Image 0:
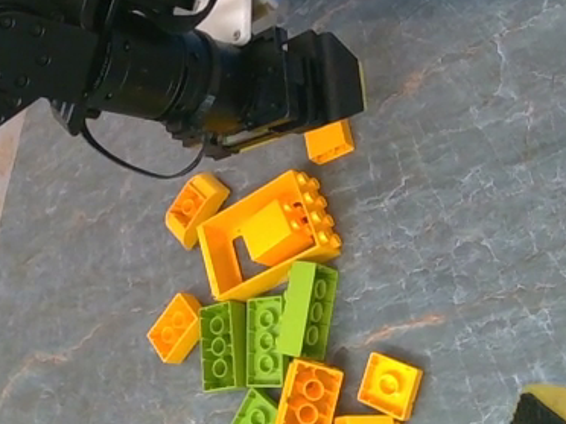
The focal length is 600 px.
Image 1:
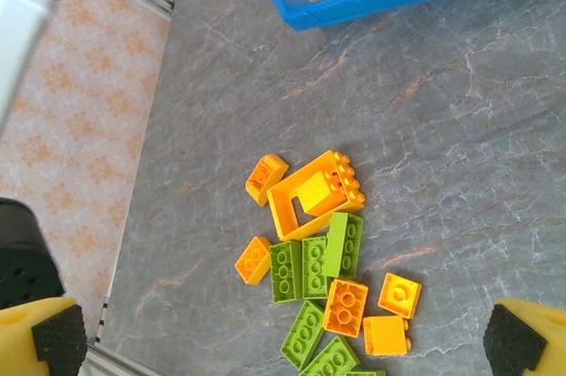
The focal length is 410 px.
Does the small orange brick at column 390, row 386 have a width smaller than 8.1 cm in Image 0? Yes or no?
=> yes
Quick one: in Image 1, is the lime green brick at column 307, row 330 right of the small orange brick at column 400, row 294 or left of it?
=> left
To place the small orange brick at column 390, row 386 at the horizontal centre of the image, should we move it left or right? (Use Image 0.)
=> left
